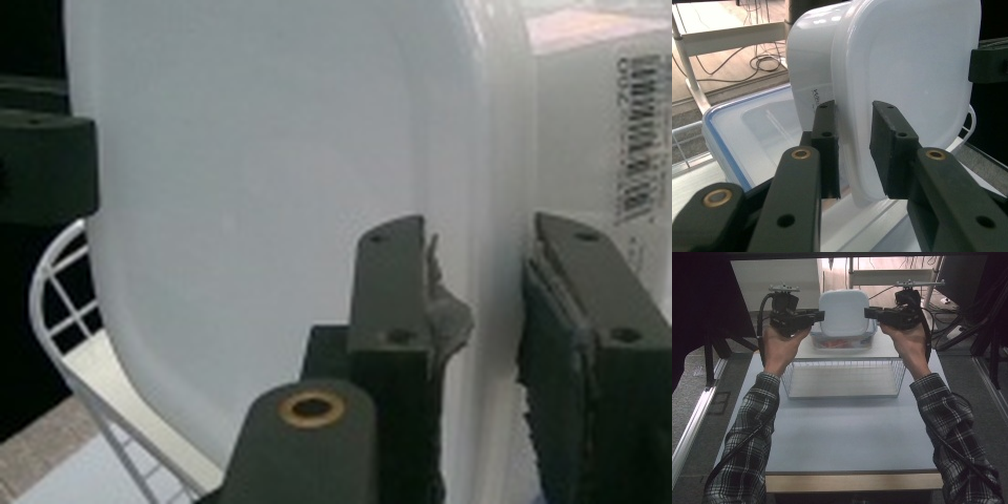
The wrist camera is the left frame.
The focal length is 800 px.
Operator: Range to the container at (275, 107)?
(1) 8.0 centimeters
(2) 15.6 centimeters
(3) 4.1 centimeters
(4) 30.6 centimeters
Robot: 2
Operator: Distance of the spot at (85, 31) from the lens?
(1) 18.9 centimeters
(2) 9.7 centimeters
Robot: 1
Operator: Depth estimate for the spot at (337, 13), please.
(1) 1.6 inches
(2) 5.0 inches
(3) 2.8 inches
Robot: 2
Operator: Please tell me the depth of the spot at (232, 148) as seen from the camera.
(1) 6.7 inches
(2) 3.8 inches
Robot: 1
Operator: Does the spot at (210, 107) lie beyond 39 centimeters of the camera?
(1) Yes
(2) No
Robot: 2
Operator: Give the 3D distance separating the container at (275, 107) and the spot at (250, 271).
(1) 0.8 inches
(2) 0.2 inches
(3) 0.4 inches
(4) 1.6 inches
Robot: 4
